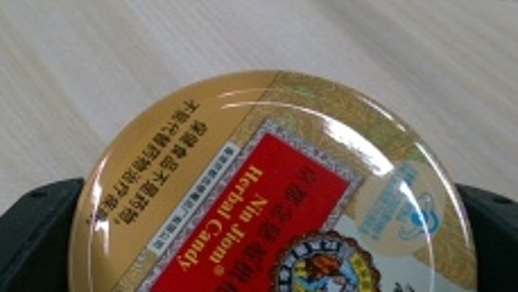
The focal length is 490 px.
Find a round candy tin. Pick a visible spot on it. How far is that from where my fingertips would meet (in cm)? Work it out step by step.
Where the fingertips would meet: pixel (250, 200), depth ≈ 11.2 cm
Round candy tin: pixel (274, 261), depth ≈ 7.3 cm
Ahead = object depth − fingertip depth = 7.3 − 11.2 = -3.9 cm
Right of the fingertips ≈ 0.0 cm
Down from the fingertips ≈ 0.7 cm
Distance = √(ahead² + right² + down²) = √((-3.9)² + 0.0² + 0.7²) = 4.0 cm
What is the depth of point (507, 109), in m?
0.142
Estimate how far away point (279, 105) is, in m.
0.082
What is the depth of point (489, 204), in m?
0.080
